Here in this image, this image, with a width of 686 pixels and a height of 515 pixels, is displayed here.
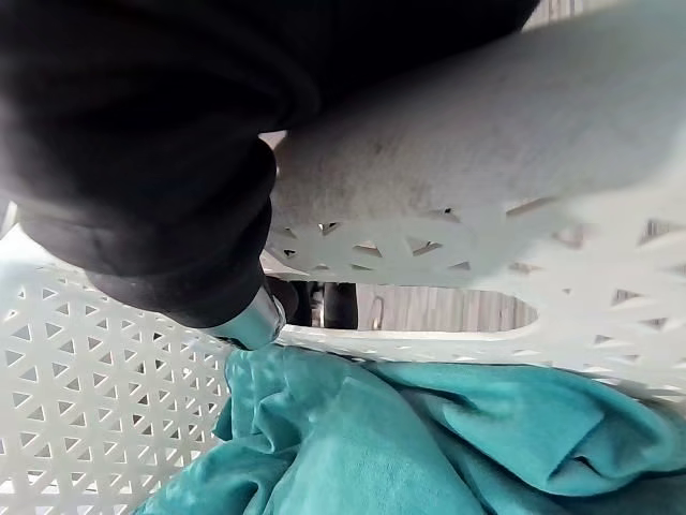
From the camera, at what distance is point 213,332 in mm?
83

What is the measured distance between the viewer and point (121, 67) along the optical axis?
0.119 feet

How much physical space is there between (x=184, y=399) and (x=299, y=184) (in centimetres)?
16.8

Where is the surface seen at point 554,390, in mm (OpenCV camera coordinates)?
(67, 36, 99)

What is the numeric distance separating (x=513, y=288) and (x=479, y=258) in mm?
12

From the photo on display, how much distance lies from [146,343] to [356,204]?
0.159 metres

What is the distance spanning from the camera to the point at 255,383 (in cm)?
16.3

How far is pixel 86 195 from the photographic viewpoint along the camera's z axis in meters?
0.043

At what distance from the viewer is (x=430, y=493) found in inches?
3.83

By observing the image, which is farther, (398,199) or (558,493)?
(558,493)

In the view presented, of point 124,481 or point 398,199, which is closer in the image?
point 398,199

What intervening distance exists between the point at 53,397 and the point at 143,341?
4.2 centimetres

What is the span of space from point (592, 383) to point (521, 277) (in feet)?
0.186

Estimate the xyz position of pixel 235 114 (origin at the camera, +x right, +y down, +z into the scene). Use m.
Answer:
(-0.014, -0.022, 0.046)

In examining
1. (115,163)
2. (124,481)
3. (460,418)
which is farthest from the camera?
(124,481)

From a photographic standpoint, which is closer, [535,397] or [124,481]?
[535,397]

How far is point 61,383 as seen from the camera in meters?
0.148

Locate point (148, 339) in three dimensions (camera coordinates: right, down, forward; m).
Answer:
(-0.099, 0.036, 0.175)

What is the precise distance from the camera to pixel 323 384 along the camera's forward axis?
139 mm

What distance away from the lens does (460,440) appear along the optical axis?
0.111m

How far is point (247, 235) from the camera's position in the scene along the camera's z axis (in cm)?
6.5

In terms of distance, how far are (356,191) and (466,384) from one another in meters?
0.085

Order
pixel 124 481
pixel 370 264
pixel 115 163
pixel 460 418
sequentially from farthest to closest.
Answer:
pixel 124 481
pixel 460 418
pixel 370 264
pixel 115 163
